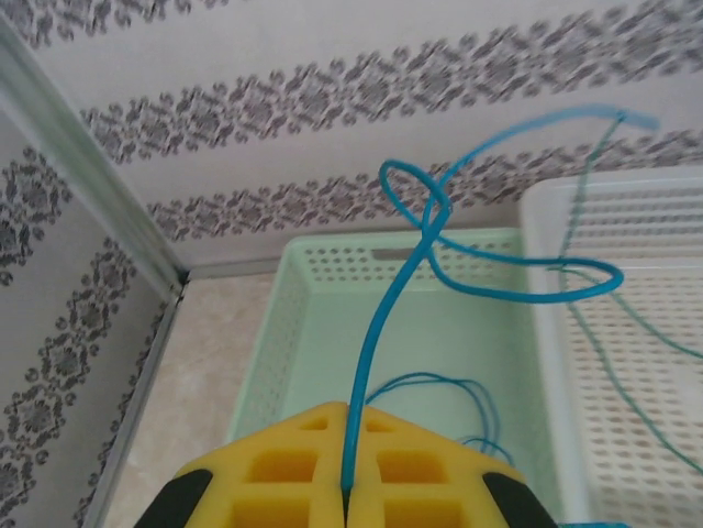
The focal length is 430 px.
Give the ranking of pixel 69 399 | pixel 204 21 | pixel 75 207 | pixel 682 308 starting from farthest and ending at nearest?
pixel 75 207 → pixel 69 399 → pixel 682 308 → pixel 204 21

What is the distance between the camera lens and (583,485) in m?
0.254

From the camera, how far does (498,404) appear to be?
15.65 inches

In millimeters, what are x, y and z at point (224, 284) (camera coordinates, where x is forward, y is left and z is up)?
(577, 160, -22)

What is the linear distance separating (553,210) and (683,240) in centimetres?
12.8

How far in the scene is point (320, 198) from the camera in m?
0.527

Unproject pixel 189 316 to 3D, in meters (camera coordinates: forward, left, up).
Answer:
(0.552, 0.198, -0.062)

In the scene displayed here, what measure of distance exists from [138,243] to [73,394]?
0.200 m

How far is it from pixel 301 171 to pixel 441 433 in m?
0.314

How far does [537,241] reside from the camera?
0.382 metres

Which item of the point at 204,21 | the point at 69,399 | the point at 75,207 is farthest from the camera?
the point at 75,207

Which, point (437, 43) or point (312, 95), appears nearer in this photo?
point (437, 43)

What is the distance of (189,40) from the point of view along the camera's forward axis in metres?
0.393

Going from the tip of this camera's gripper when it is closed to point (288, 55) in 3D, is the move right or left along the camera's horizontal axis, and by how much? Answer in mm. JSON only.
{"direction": "left", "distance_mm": 53}

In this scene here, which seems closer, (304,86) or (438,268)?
(304,86)

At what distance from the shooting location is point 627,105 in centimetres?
41.6

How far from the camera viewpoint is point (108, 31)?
391mm

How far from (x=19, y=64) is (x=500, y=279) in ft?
1.718

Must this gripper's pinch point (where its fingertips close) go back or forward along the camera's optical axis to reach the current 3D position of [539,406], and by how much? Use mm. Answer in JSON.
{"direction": "forward", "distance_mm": 263}

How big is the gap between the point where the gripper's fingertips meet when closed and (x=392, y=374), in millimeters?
356

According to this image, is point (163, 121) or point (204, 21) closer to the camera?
point (204, 21)

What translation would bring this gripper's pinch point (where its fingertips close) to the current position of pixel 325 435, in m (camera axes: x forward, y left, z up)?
(-0.018, 0.004, 0.005)

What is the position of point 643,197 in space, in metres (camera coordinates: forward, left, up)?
(0.391, -0.274, 0.064)

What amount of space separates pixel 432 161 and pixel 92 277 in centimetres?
41.4

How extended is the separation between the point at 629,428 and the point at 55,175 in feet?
1.995

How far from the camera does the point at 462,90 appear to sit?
16.34 inches

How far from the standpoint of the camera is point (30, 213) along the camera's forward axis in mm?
429
